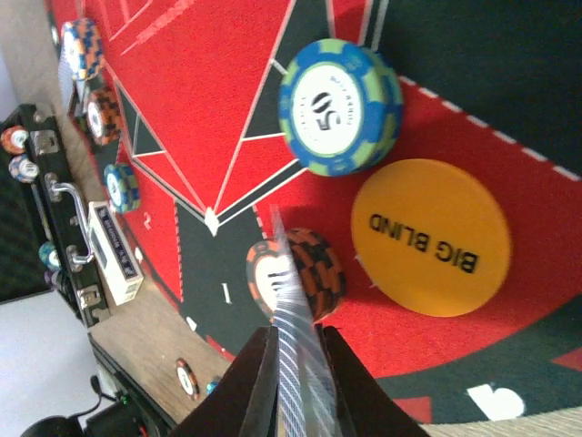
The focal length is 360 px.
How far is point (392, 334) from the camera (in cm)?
12.8
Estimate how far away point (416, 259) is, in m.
0.109
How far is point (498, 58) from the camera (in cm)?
8.2
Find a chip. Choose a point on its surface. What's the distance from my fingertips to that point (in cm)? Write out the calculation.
Where the fingertips would meet: at (295, 346), depth: about 9.5 cm
Chip: at (334, 99), depth: about 10.3 cm
Ahead = object depth - fingertip depth = 10.3 - 9.5 = 0.8 cm
Right of the fingertips: about 1.2 cm
Down from the fingertips: about -6.9 cm
Total distance = sqrt(ahead^2 + right^2 + down^2) = sqrt(0.8^2 + 1.2^2 + (-6.9)^2) = 7.0 cm
